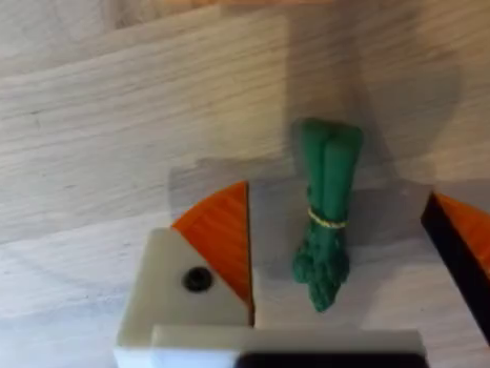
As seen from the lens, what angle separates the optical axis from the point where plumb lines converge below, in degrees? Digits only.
25
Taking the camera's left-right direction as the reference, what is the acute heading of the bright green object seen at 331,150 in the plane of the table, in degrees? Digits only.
90
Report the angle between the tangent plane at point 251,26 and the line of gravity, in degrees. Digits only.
90
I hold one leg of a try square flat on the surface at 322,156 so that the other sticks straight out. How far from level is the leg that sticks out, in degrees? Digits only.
44
